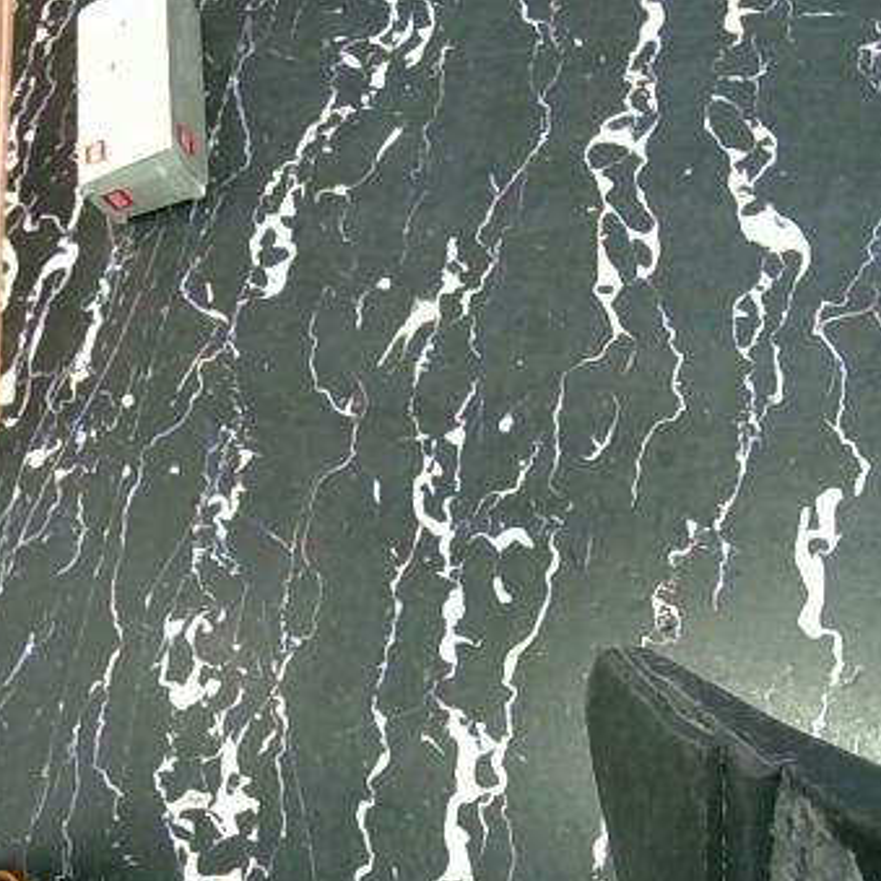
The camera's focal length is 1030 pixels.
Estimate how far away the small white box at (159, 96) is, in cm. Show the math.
Real size ≈ 6.2 cm
Edges: (79, 96), (204, 96)
Apparent size = 204 - 79 = 125 px
Depth = focal length × real size / apparent size = 1030 × 6.2 / 125 = 51.1 cm
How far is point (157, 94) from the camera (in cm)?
48.6
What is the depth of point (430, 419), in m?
0.421
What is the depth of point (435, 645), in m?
0.396
